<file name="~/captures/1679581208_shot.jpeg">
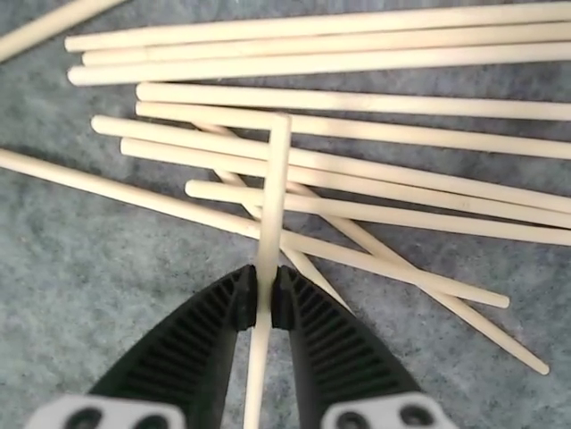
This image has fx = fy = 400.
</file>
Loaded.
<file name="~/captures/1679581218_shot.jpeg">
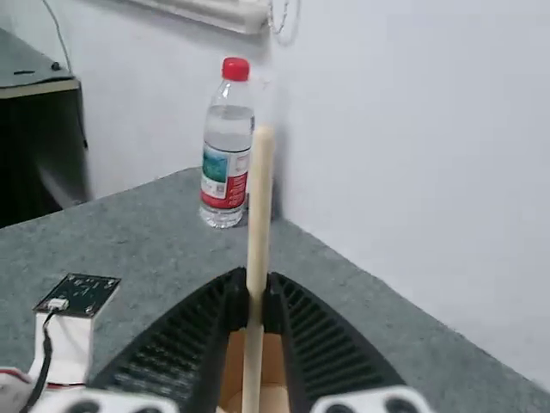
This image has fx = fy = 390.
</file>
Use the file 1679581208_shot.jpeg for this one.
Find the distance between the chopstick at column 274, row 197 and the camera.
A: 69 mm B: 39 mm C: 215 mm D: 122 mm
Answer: D
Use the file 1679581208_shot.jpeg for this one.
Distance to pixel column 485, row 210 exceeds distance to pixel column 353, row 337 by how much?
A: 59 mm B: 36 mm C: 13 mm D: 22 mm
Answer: A
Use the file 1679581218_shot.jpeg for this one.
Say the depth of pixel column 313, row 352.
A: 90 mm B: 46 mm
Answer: A
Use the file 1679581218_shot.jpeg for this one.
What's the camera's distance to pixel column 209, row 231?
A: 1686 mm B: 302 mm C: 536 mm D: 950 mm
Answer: C
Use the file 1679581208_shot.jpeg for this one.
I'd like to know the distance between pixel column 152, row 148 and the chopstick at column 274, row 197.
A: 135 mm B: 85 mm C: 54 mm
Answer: C
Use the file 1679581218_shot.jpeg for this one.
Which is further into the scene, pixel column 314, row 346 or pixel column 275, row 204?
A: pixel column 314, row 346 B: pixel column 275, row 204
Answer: B
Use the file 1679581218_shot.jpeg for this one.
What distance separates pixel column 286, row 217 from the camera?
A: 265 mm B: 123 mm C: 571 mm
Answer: C
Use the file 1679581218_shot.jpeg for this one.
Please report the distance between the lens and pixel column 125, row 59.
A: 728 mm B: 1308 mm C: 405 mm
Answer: A
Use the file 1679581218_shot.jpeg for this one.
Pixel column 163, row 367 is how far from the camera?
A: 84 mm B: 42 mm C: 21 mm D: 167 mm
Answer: A
